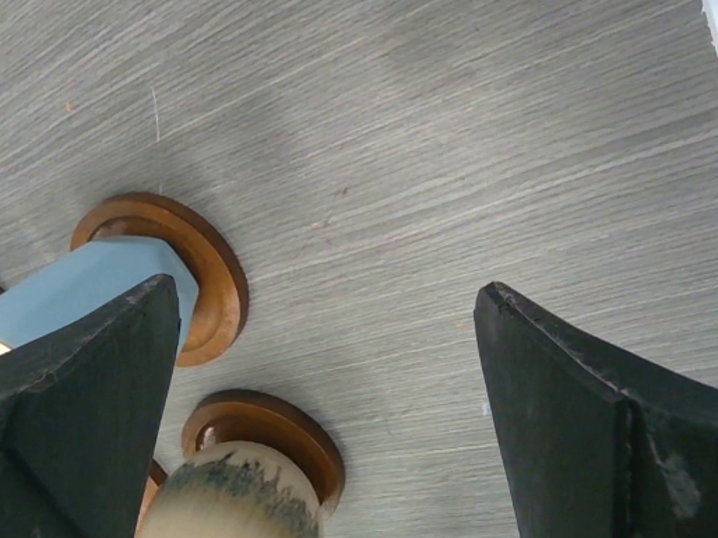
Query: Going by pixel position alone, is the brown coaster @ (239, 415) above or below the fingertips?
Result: Below
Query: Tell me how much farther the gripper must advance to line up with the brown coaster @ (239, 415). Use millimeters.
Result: 60 millimeters
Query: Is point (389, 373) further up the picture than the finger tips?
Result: No
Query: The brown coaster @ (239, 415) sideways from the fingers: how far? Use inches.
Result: Left 2.2 inches
